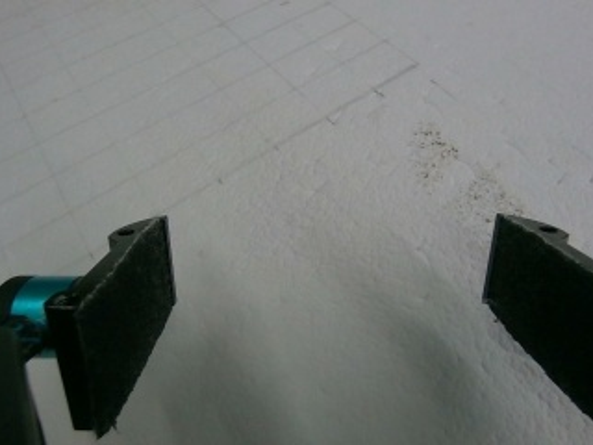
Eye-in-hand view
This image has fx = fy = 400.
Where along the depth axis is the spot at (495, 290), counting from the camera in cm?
Looks like 10.0 cm.
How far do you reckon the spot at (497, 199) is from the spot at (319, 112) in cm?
Around 7.0 cm.
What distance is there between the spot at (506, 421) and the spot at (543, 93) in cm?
Best guess: 12.0 cm.
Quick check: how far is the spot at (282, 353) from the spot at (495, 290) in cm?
Approximately 5.7 cm.
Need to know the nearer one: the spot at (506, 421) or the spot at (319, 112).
The spot at (506, 421) is the nearer one.
